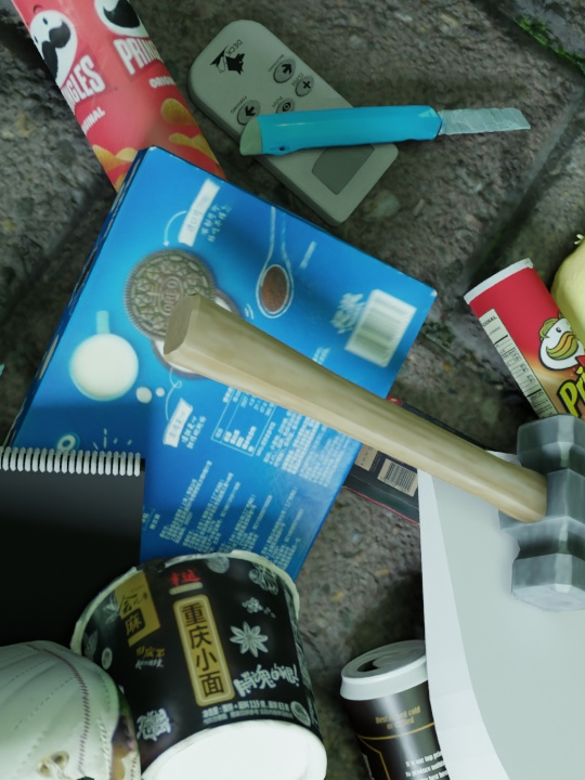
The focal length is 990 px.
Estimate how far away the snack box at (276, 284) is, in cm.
60.0
